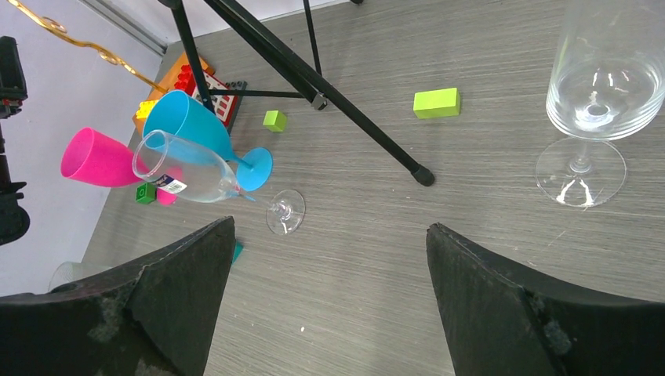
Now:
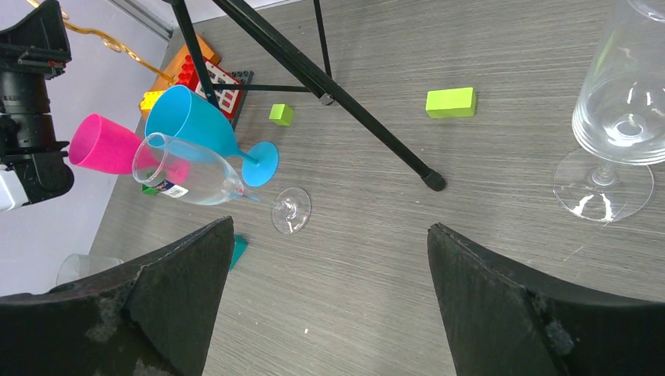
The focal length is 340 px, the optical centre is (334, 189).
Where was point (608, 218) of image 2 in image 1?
[587, 203]
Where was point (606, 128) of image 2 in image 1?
[577, 110]
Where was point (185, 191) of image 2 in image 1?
[184, 186]
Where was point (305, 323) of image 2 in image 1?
[301, 321]
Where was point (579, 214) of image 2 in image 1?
[560, 201]
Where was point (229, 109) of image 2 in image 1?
[223, 117]
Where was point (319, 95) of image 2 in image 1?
[312, 99]
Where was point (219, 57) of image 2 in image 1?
[214, 69]
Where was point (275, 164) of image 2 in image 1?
[269, 169]
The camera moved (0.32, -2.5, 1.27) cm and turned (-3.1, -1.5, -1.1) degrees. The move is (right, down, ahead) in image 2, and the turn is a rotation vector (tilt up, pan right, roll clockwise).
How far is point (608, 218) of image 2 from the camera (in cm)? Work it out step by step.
Same point in image 1: (587, 203)
Lens distortion: small
Corrected for the turn = (587, 203) rotated by (3.1, 1.5, 1.1) degrees = (601, 190)
Shift in y = 190 - 218 = -28 px
Pixels from centre = 190 - 189 = 1 px
Depth = (focal length * move down - pixels from centre * move ahead) / shift = (340 * (-2.5) - 1 * 1.27) / (-28) = (-850 - 1.27) / (-28) = -851.27 / (-28) = 30.4 cm
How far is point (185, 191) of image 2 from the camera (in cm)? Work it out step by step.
Same point in image 1: (184, 186)
Lens distortion: small
Corrected for the turn = (184, 186) rotated by (3.1, 1.5, 1.1) degrees = (194, 165)
Shift in y = 165 - 191 = -26 px
Pixels from centre = 165 - 189 = -24 px
Depth = (focal length * move down - pixels from centre * move ahead) / shift = (340 * (-2.5) - (-24) * 1.27) / (-26) = (-850 - (-30.48)) / (-26) = -819.52 / (-26) = 31.5 cm
